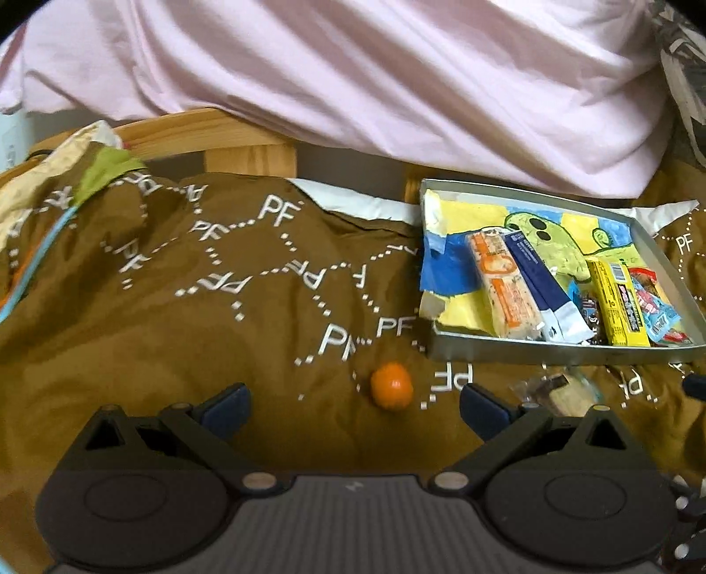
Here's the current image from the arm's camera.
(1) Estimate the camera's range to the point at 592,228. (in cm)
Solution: 37.4
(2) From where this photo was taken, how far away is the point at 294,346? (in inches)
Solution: 8.8
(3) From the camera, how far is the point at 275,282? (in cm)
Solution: 24.6
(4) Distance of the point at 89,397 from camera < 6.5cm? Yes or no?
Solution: no
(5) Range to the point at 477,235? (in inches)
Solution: 12.2
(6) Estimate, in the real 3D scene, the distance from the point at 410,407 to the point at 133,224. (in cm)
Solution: 26.0
